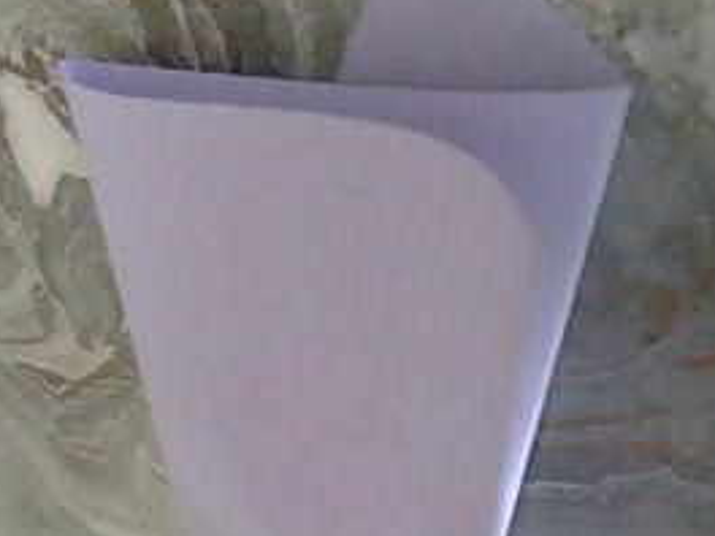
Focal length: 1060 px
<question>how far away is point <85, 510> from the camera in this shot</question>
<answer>Seen from the camera, point <85, 510> lies at a depth of 20.2 centimeters.</answer>
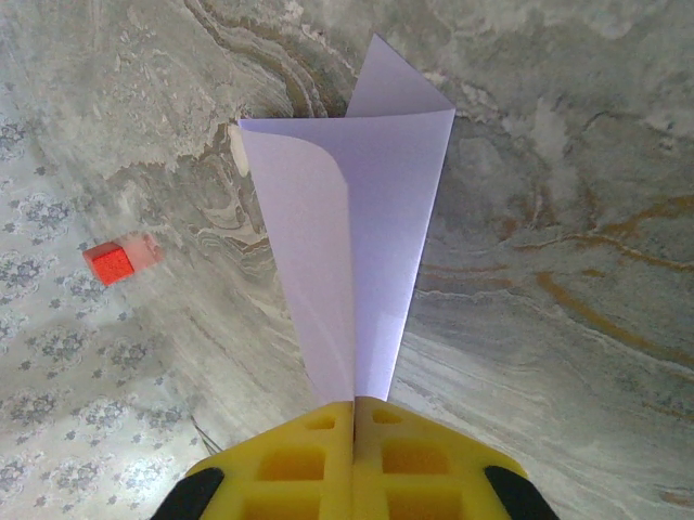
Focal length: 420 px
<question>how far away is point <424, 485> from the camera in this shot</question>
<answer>Seen from the camera, point <424, 485> lies at a depth of 5.9 centimeters.</answer>
